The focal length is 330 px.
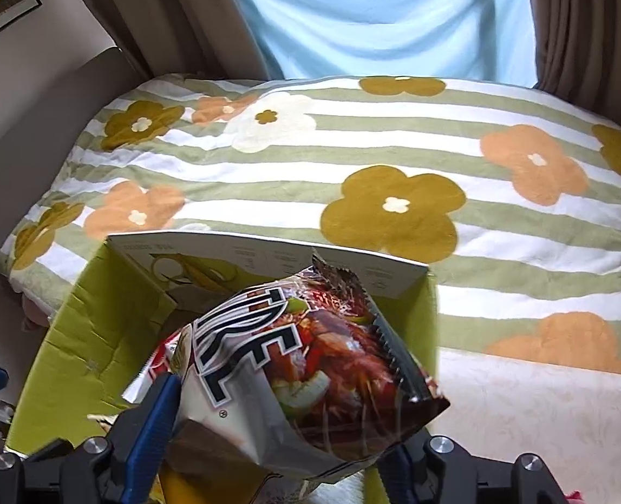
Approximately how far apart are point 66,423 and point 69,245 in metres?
0.56

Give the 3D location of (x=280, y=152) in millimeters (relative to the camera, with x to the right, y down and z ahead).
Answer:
(-68, -248, 794)

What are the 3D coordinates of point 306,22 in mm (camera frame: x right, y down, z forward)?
(18, -886, 1049)

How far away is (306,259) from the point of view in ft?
0.74

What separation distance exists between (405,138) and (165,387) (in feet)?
2.51

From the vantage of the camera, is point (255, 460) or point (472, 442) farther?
point (472, 442)

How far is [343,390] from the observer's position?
0.08m

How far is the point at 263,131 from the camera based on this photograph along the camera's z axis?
862 millimetres

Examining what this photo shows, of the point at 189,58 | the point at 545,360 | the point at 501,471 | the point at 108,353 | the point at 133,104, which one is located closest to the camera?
the point at 501,471

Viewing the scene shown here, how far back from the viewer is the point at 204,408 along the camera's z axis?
91 millimetres

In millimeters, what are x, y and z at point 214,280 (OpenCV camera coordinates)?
(-86, 25, 287)

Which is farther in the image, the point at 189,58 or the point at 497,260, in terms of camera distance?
the point at 189,58

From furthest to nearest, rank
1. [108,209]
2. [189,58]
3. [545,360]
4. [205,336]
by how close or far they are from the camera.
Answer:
[189,58] → [108,209] → [545,360] → [205,336]

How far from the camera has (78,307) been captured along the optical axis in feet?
0.85

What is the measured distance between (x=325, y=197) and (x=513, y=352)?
1.478ft

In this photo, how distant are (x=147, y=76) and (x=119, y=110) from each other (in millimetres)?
295

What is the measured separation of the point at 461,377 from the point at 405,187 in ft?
1.50

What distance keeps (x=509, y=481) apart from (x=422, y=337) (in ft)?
0.38

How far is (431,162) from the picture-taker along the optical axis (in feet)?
2.21

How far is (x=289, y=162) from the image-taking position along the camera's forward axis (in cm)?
76.4

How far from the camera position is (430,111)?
2.549 feet

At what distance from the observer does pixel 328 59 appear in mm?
1153

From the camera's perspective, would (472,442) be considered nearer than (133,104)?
Yes
